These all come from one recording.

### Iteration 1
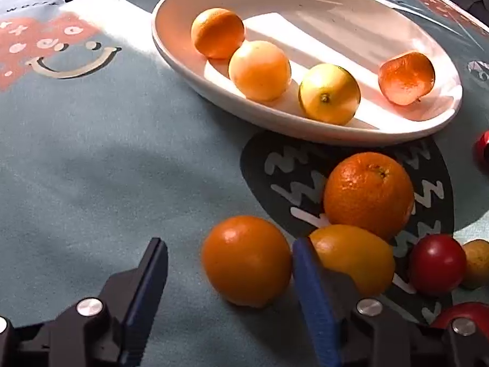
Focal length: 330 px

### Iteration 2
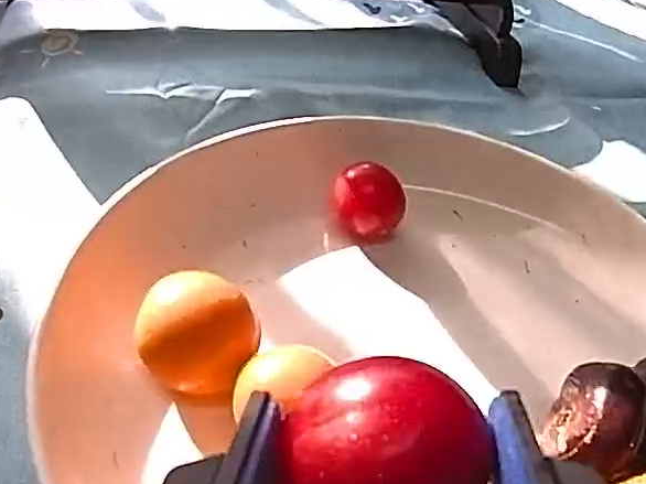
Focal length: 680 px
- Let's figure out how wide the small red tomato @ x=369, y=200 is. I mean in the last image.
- About 31 mm
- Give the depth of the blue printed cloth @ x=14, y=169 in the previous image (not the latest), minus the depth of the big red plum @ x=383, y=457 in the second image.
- 63 mm
